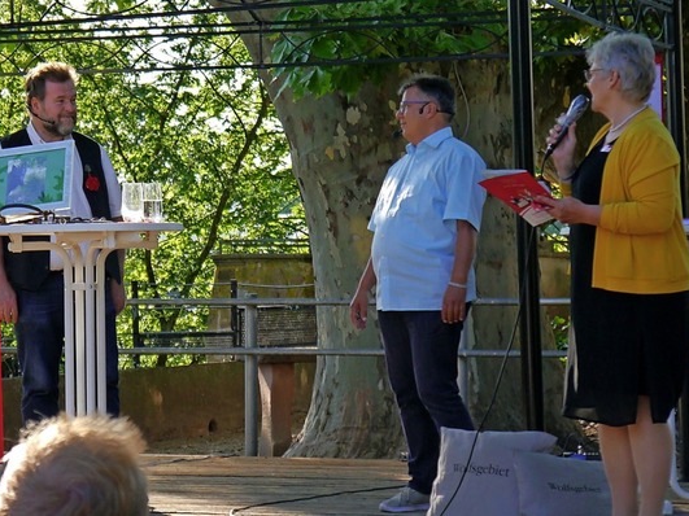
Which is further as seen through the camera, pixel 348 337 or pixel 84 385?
pixel 348 337

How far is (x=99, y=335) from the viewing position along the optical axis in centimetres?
791

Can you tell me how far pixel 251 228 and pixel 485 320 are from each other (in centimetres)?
2002

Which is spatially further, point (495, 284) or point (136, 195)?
point (495, 284)

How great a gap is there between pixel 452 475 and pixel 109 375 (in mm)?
1610

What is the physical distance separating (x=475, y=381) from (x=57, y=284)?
539 centimetres

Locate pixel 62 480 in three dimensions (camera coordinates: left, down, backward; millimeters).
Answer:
(342, 270, -2638)

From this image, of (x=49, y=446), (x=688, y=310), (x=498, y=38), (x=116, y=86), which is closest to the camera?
(x=49, y=446)

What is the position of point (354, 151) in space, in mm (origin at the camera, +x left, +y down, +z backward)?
(-66, -678, -13745)

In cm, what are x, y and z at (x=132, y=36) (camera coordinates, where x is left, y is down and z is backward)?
(120, -125, -1227)

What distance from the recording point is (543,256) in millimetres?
24794

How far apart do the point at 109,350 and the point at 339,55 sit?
3.99 metres

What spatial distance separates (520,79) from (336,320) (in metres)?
6.48

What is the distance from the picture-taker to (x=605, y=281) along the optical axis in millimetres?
6649

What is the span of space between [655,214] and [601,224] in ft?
0.56

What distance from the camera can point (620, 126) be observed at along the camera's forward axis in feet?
22.1

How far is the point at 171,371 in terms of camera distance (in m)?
20.1

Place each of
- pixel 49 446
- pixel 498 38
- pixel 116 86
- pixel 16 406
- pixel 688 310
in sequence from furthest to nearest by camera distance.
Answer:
1. pixel 116 86
2. pixel 16 406
3. pixel 498 38
4. pixel 688 310
5. pixel 49 446

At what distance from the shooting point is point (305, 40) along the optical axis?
1237 centimetres

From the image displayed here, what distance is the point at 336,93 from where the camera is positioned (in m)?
13.8

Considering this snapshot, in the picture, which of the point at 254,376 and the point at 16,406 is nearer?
the point at 254,376

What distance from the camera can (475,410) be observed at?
13.3m

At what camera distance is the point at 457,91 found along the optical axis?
1359 cm
